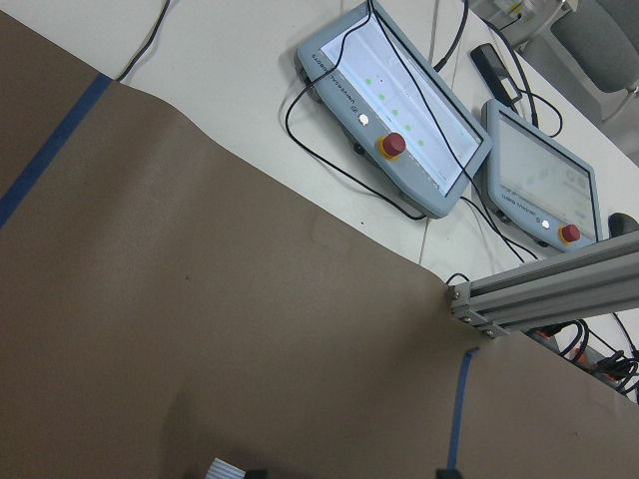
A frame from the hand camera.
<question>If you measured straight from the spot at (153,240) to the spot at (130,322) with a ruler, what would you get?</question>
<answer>About 60 millimeters</answer>
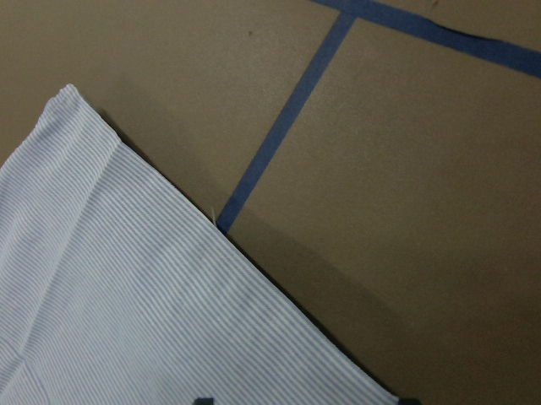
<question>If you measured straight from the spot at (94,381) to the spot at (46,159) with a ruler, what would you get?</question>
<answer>About 159 millimeters</answer>
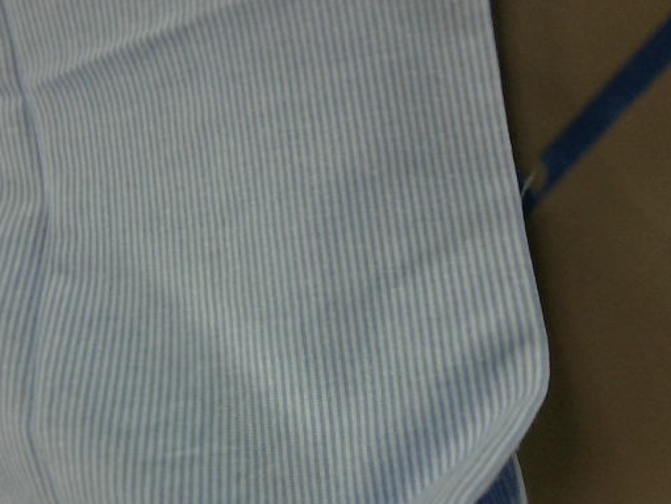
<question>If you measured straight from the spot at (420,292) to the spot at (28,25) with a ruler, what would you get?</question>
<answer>About 179 millimeters</answer>
